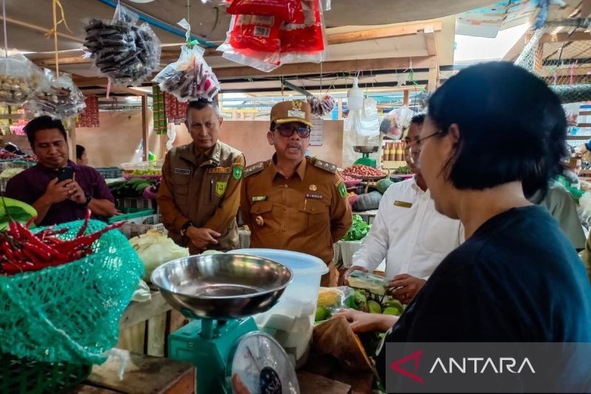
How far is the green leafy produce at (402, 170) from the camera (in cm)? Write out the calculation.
Edge pixels: (391, 173), (411, 172)
True span ≈ 34.7 cm
Apparent span = √((411 − 391)² + (173 − 172)²) = 20 px
Focal length ≈ 380 px
Depth = focal length × true span / apparent span = 380 × 34.7 / 20 = 659.3 cm
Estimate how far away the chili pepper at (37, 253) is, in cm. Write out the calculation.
Edge pixels: (23, 251), (50, 252)
True span ≈ 6.8 cm
Apparent span = √((50 − 23)² + (252 − 251)²) = 27 px
Depth = focal length × true span / apparent span = 380 × 6.8 / 27 = 95.7 cm
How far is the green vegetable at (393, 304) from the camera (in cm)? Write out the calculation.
Edge pixels: (385, 302), (403, 308)
True span ≈ 8.8 cm
Apparent span = √((403 − 385)² + (308 − 302)²) = 19 px
Depth = focal length × true span / apparent span = 380 × 8.8 / 19 = 176.0 cm
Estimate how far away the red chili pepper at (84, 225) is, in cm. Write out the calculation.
Edge pixels: (88, 209), (77, 237)
True span ≈ 9.1 cm
Apparent span = √((88 − 77)² + (237 − 209)²) = 30 px
Depth = focal length × true span / apparent span = 380 × 9.1 / 30 = 115.3 cm
